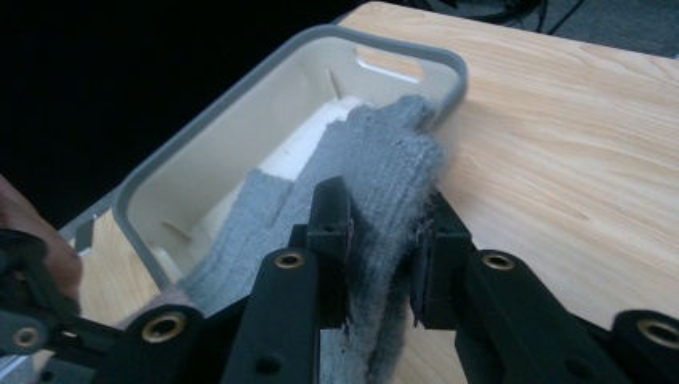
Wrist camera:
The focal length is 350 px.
Say which is more distant from the camera: the point at (x=426, y=141) or the point at (x=556, y=360).
Of the point at (x=426, y=141) and the point at (x=556, y=360), the one sitting further away is the point at (x=426, y=141).
Checking: how far is the point at (x=314, y=29) from my camera right now?
The point at (x=314, y=29) lies at roughly 35.3 cm from the camera.
The point at (x=375, y=349) vs the point at (x=130, y=31): is the first one farther from the camera?
no
Which is further off, the point at (x=462, y=87) or the point at (x=481, y=197)?
Of the two, the point at (x=462, y=87) and the point at (x=481, y=197), the farther is the point at (x=481, y=197).
Distance, the point at (x=314, y=29) to the point at (x=481, y=197)?
A string stretched from the point at (x=314, y=29) to the point at (x=481, y=197) would measure 23.1 cm.
Estimate the true distance between the point at (x=130, y=31) and the point at (x=556, y=360).
The segment joining the point at (x=130, y=31) and the point at (x=556, y=360) has a length of 128.0 cm.
The point at (x=462, y=87) is how far from the point at (x=426, y=141)?
The real-world distance between the point at (x=426, y=141) and the point at (x=462, y=87) is approximately 16.9 cm.
